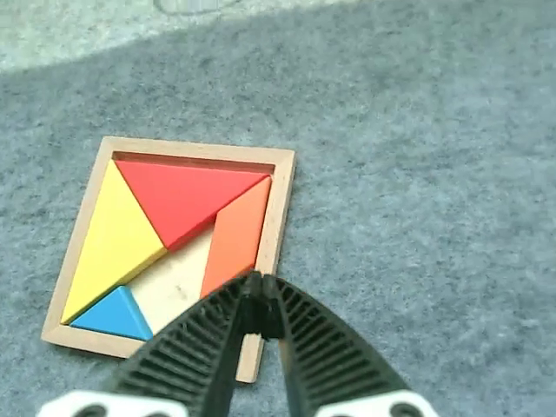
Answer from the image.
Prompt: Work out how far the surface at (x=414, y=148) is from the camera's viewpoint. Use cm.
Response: about 21.0 cm

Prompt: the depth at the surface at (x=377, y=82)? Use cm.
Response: about 22.6 cm

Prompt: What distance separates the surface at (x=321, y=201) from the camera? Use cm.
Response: about 21.1 cm

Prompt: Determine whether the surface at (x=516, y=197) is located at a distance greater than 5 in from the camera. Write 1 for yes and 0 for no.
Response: 1

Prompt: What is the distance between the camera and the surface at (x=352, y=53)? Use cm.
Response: about 23.4 cm

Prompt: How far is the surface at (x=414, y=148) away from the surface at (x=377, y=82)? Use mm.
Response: about 47 mm

